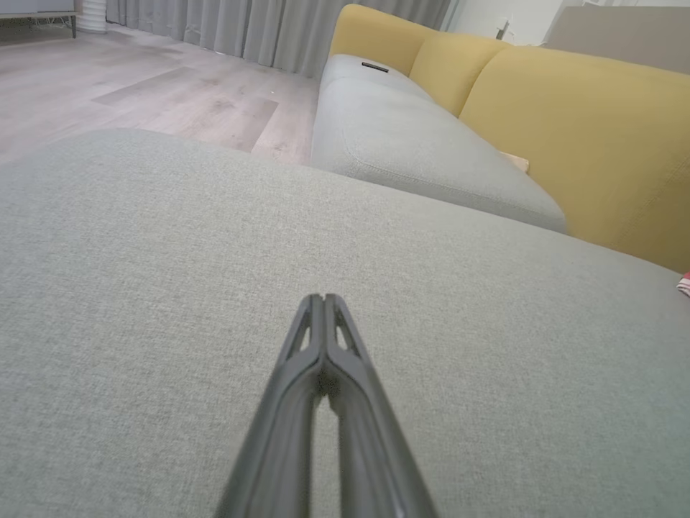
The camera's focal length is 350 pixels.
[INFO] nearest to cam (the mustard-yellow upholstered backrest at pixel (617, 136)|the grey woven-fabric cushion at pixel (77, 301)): the grey woven-fabric cushion
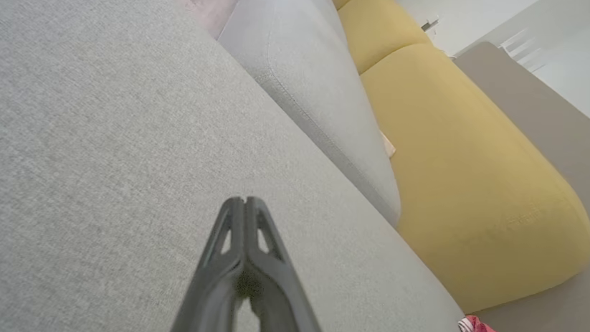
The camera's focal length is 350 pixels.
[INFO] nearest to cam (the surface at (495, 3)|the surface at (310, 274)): the surface at (310, 274)
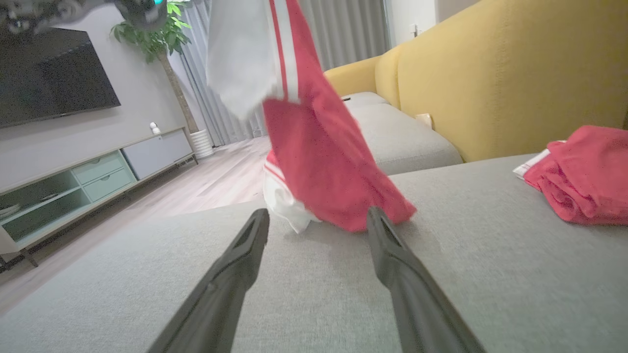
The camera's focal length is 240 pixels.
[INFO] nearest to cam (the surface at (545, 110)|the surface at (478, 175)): the surface at (478, 175)
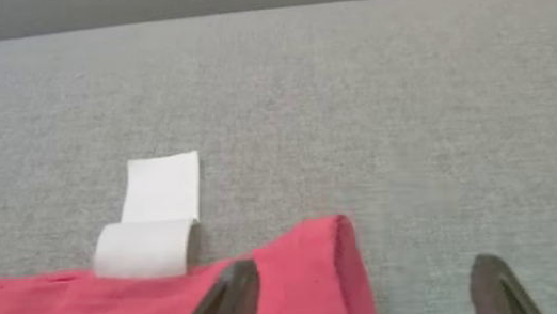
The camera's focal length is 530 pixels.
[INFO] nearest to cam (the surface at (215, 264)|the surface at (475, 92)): the surface at (215, 264)
